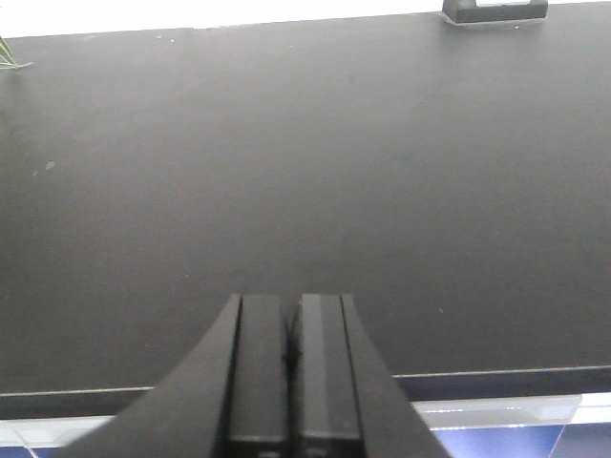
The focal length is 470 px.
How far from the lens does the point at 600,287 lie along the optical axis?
0.291m

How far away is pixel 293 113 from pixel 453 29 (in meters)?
0.397

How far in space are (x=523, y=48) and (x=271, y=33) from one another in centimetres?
40.7

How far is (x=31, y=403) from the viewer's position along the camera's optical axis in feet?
0.857

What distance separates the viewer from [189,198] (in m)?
0.392

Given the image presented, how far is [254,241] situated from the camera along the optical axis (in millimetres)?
337

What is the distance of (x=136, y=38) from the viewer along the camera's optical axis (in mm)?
861

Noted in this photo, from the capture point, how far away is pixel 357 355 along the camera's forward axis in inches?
3.59

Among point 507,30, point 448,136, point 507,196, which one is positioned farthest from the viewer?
point 507,30

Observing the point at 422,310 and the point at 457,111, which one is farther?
the point at 457,111

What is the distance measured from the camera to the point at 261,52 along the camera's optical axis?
71.7 centimetres

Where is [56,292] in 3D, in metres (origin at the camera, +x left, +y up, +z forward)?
(0.162, -0.058, 0.324)

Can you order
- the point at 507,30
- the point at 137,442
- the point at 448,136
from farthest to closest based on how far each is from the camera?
1. the point at 507,30
2. the point at 448,136
3. the point at 137,442

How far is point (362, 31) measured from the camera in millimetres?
795

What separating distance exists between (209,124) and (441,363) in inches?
13.94

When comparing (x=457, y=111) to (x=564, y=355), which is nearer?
(x=564, y=355)

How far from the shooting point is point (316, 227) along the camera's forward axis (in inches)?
13.65

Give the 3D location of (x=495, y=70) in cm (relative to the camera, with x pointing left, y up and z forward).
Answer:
(-24.6, 16.9, 58.0)

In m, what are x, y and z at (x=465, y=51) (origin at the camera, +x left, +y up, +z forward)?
(-0.234, 0.215, 0.649)

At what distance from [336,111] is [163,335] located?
0.323 m

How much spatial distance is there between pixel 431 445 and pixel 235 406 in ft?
0.107

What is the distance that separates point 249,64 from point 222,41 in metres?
0.169

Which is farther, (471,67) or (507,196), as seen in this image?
(471,67)
